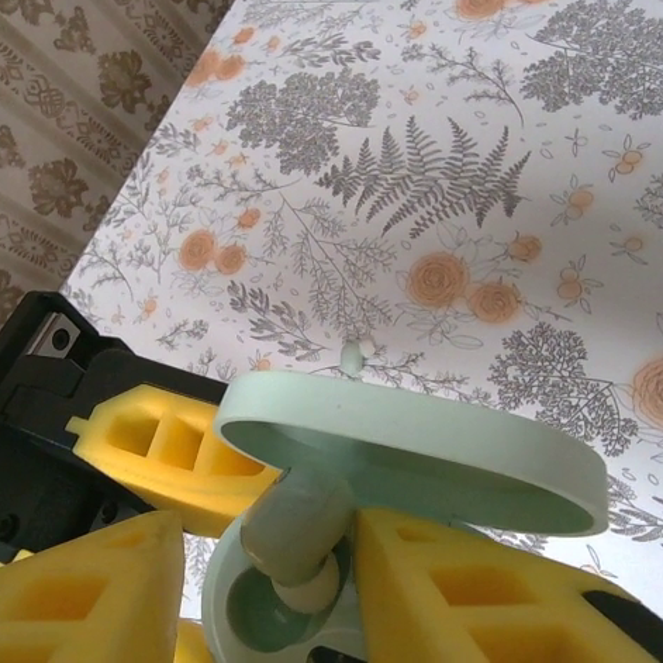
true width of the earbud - 15 millimetres
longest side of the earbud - 23 millimetres
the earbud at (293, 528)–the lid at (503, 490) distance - 38 millimetres
